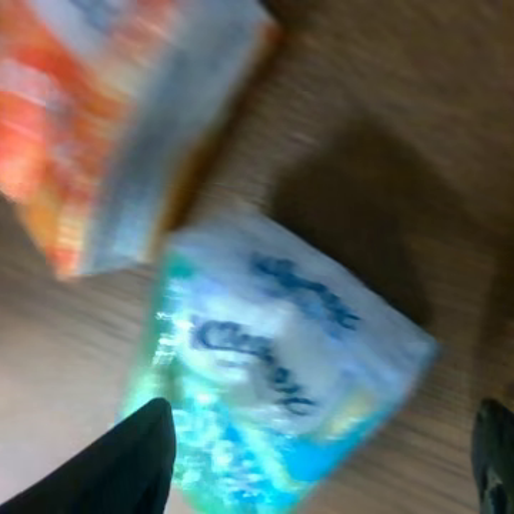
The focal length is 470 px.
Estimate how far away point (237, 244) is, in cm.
8.8
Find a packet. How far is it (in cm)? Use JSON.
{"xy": [283, 359], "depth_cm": 8.2}
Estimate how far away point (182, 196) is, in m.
0.116
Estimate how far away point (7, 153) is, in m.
0.106
